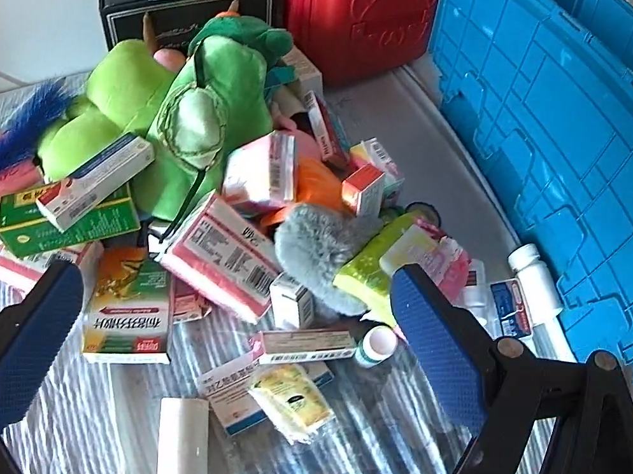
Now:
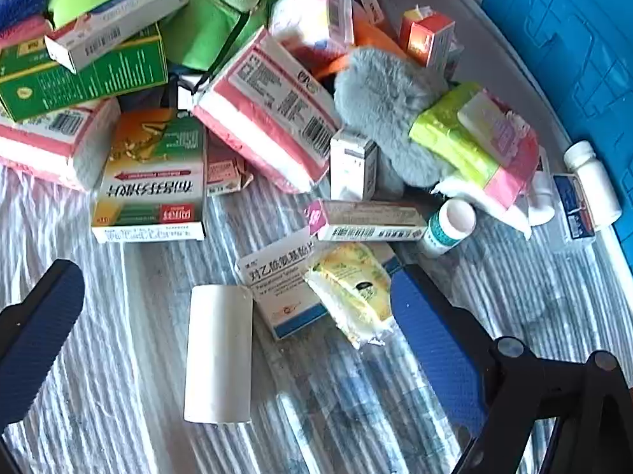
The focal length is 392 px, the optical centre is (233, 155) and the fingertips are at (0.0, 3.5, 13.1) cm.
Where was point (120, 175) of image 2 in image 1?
[103, 309]
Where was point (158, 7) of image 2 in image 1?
[128, 170]
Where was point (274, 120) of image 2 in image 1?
[222, 274]
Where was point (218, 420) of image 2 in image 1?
out of view
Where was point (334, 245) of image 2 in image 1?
[273, 367]
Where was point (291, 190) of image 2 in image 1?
[242, 319]
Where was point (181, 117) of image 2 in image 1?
[152, 258]
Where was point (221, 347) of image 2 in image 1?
[183, 443]
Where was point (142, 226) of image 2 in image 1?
[121, 354]
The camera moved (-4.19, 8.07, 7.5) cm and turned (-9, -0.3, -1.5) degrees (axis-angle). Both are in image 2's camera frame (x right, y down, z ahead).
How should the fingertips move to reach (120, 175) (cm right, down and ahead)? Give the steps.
Same point in image 1: (103, 309)
Lens distortion: too large to triangulate
Depth ~ 31.4 cm
Right of the camera ~ -9.4 cm
Down from the camera ~ 1.6 cm
Offset = (right, down, depth) - fingertips = (-9.4, 1.6, 31.4) - (0.0, 3.5, 13.1) = (-9.4, -1.9, 18.3) cm
Is that point where the fingertips would close? no
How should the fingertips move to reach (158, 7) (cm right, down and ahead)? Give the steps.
Same point in image 1: (128, 170)
Lens distortion: too large to triangulate
Depth ~ 32.6 cm
Right of the camera ~ -6.6 cm
Down from the camera ~ -13.2 cm
Offset = (right, down, depth) - fingertips = (-6.6, -13.2, 32.6) - (0.0, 3.5, 13.1) = (-6.6, -16.7, 19.5) cm
Is that point where the fingertips would close? no
